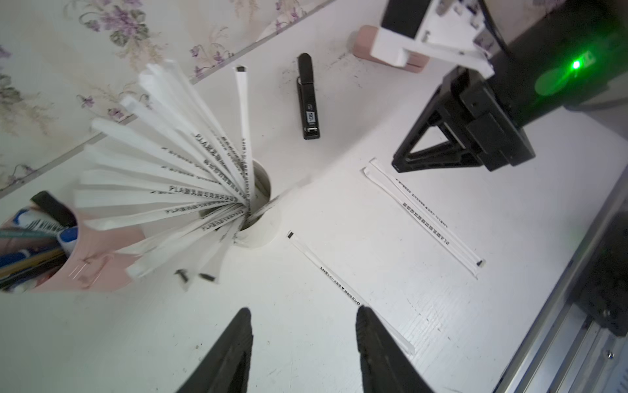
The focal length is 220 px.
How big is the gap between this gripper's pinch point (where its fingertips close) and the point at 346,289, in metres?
0.258

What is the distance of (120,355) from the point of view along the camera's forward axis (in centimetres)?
29.8

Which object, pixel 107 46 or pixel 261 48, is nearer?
pixel 107 46

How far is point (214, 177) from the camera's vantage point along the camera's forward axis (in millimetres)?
261

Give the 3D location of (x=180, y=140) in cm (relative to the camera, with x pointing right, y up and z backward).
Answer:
(-13.3, 5.2, -22.6)

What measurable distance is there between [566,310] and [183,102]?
0.581 metres

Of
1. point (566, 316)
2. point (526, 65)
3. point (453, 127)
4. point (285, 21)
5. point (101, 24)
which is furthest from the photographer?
point (285, 21)

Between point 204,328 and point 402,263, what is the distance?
307 millimetres

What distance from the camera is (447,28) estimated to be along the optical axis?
164 mm

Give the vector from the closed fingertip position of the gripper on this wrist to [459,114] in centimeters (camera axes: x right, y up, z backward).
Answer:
(11.7, 10.9, -7.7)

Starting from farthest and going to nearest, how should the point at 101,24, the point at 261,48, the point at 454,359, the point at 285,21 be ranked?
the point at 285,21
the point at 261,48
the point at 101,24
the point at 454,359

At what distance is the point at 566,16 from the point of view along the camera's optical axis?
0.133 m

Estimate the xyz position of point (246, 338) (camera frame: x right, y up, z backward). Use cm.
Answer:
(-2.1, -4.6, -7.4)

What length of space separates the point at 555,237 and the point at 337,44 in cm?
55.2

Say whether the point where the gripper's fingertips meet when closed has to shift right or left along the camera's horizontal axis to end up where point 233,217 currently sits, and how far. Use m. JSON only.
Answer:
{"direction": "left", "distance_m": 0.092}

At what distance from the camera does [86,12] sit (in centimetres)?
33.5

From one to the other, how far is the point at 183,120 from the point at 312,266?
251 millimetres

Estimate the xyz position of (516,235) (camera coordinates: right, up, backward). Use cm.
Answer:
(34.7, -6.5, -36.9)

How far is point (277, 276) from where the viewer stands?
33.8cm

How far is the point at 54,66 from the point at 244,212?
1.254 ft

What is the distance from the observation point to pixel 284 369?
29.7 cm

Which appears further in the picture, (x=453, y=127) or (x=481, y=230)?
(x=481, y=230)

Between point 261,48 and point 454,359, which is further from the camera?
point 261,48

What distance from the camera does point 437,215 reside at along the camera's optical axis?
0.378 meters

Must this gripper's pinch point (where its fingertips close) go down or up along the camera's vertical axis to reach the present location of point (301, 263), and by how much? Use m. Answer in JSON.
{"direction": "down", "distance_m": 0.051}

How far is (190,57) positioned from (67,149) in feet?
0.957

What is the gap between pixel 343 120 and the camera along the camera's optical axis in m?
0.445
